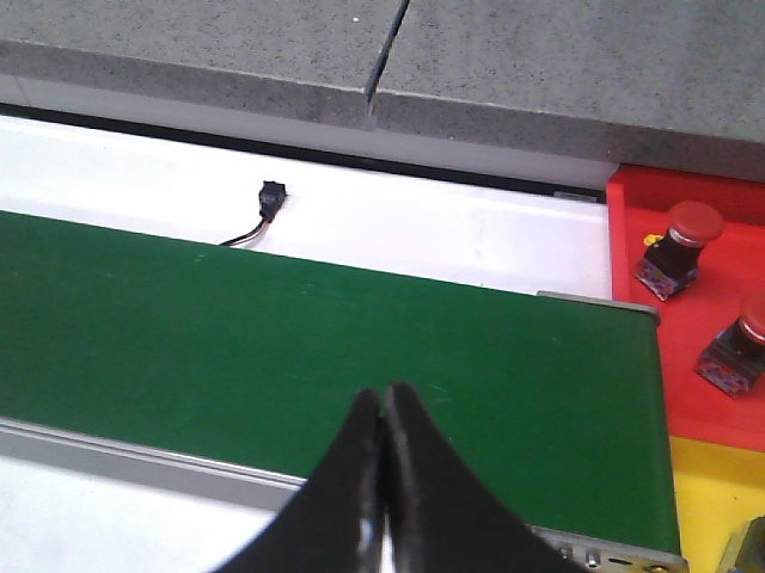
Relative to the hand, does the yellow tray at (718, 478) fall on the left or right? Hmm, right.
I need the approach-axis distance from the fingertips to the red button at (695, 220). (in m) Approximately 0.311 meters.
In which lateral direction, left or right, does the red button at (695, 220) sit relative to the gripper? Should be right.
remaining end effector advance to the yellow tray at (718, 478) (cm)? It's 21.3 centimeters.
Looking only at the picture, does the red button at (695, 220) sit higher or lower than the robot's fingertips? In the picture, the red button at (695, 220) appears higher than the robot's fingertips.
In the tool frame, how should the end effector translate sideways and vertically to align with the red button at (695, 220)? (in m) Move 0.219 meters to the right and 0.042 meters down.
